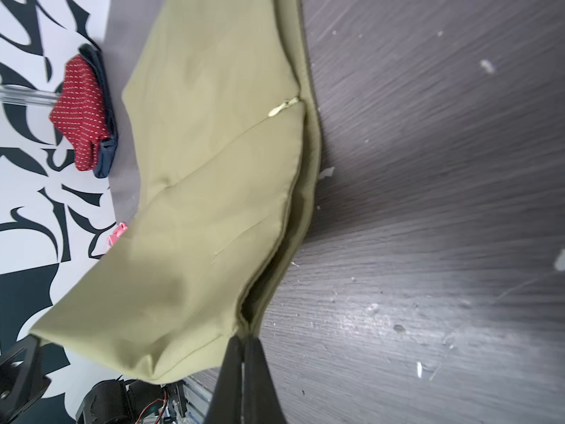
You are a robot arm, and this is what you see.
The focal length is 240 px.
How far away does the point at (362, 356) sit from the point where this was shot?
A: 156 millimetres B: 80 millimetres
A: 156 millimetres
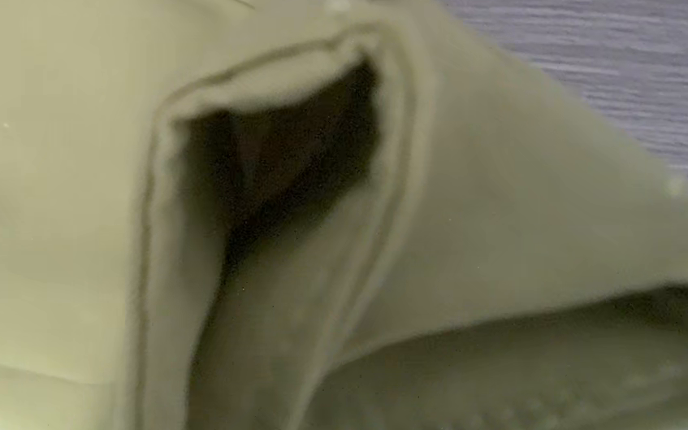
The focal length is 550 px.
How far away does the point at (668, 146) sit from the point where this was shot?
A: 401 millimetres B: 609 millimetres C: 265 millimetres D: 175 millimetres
C: 265 millimetres
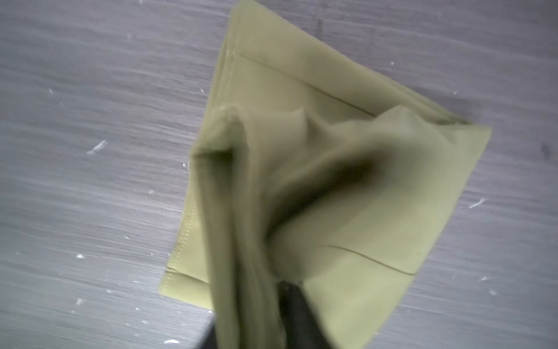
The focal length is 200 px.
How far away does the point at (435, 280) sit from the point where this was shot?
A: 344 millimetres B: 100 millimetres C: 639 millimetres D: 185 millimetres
D: 185 millimetres
